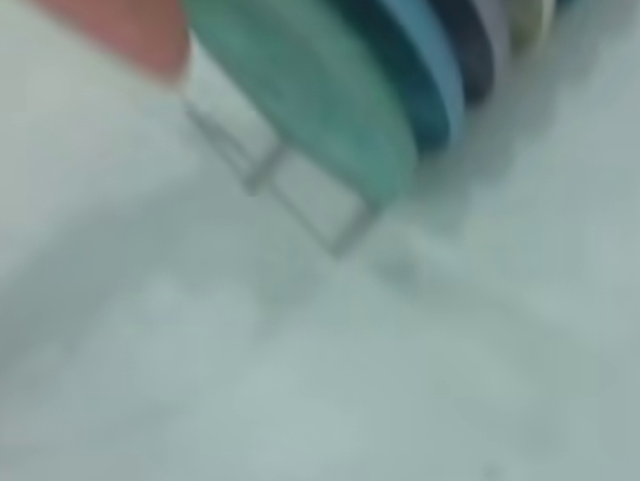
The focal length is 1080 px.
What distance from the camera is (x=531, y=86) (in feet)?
2.136

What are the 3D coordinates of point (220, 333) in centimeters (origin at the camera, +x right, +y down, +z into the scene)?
(-6.0, 5.6, 65.5)

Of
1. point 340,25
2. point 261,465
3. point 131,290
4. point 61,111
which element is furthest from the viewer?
point 61,111

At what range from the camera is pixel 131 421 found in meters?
0.649

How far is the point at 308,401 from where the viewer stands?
1.993 feet

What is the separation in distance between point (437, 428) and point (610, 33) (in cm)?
25.8

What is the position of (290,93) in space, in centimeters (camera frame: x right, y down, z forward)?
(-1.6, -7.9, 59.3)

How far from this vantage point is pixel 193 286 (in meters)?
0.681

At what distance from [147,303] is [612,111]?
0.998ft

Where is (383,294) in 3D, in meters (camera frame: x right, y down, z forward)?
(0.036, 0.031, 0.622)

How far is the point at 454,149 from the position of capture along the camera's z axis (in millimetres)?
652

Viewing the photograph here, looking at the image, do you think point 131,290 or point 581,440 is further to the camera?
point 131,290

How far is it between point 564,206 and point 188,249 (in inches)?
9.43

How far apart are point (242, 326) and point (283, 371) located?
0.145 feet

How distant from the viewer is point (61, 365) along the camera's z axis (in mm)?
690

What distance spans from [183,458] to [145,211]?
7.16 inches

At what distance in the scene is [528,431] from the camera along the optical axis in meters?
0.547

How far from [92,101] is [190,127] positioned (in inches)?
3.72

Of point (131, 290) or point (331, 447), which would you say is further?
point (131, 290)

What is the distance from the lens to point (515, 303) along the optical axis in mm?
586

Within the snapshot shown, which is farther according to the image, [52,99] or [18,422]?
[52,99]

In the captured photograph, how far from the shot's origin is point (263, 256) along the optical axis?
670 millimetres

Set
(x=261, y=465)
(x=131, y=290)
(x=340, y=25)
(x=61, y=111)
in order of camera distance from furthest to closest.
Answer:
(x=61, y=111)
(x=131, y=290)
(x=261, y=465)
(x=340, y=25)
